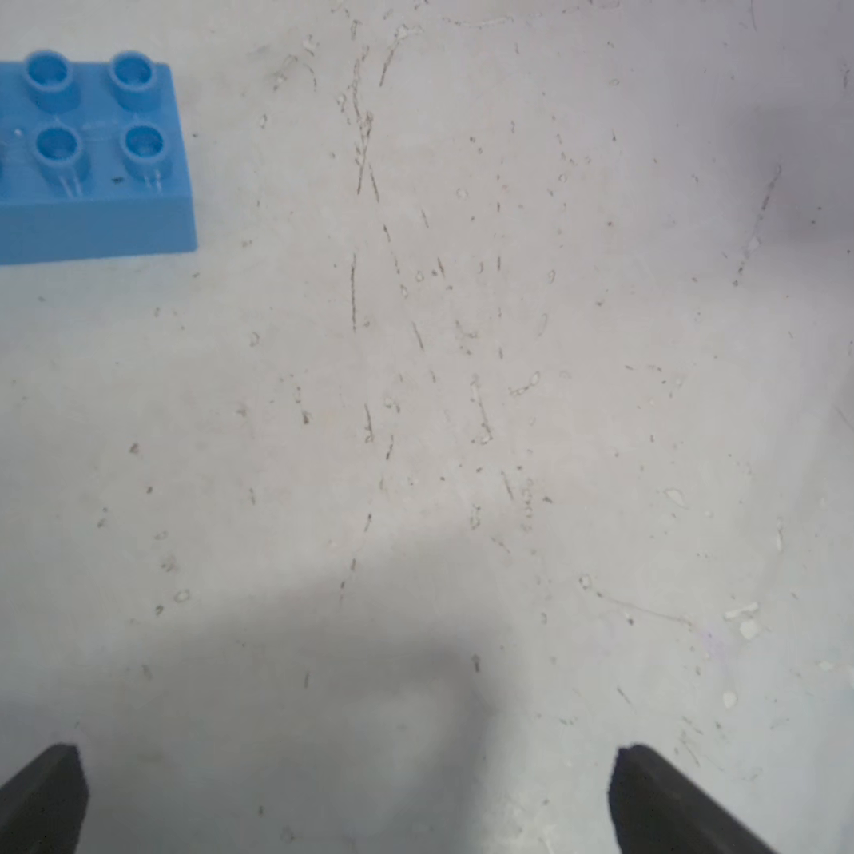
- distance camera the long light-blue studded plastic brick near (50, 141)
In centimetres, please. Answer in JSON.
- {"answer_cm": 10.5}
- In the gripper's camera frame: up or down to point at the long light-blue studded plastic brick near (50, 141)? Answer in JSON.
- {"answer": "up"}
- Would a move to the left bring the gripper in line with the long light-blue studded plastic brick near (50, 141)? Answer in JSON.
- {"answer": true}
